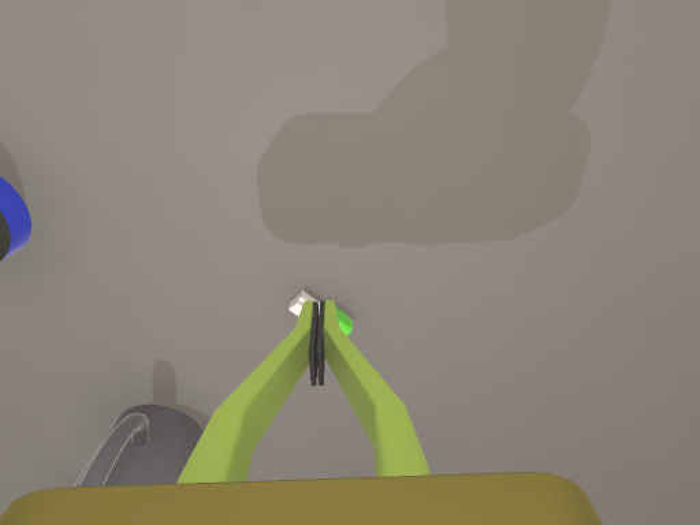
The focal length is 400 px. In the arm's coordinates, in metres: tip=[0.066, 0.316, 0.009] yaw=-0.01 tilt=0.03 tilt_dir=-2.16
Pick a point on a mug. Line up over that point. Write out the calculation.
Mug: at (144, 450)
Spot straight below the gripper: (326, 250)
Gap right in the picture ≈ -0.114 m
Gap up in the picture ≈ -0.117 m
Picture right, in the arm's axes = (cos(yaw), sin(yaw)) = (cos(-0.01), sin(-0.01)) = (1.000, -0.010)
Picture up, in the arm's axes = (-sin(yaw), cos(yaw)) = (0.010, 1.000)
Move = gap right × picture right + gap up × picture up = -0.114 × (1.000, -0.010) + (-0.117) × (0.010, 1.000) = (-0.115, -0.116) m
Goal = tip + move = (0.066, 0.316) + (-0.115, -0.116) = (-0.049, 0.200) m
Distance to move = √((-0.115)² + (-0.116)²) = 0.163 m
Lined up before the move (within 0.02 m)? 0.163 ≥ 0.02, so no
